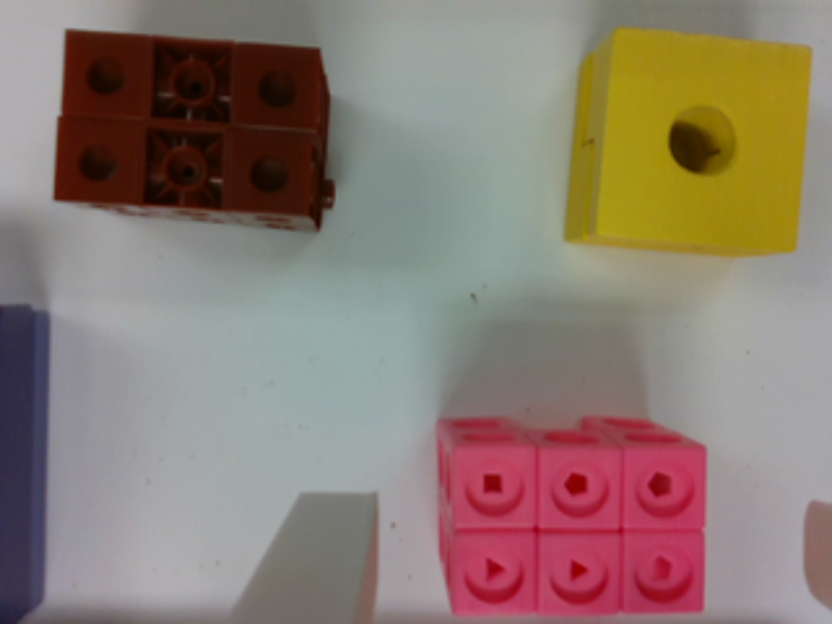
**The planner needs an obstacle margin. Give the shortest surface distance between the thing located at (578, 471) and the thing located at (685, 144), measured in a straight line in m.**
0.05

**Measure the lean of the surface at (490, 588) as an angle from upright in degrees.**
77

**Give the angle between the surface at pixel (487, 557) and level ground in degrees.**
11

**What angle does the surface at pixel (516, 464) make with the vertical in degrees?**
79

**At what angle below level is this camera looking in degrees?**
86

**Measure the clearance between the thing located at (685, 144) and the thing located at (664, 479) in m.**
0.05

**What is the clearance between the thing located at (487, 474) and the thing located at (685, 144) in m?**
0.05

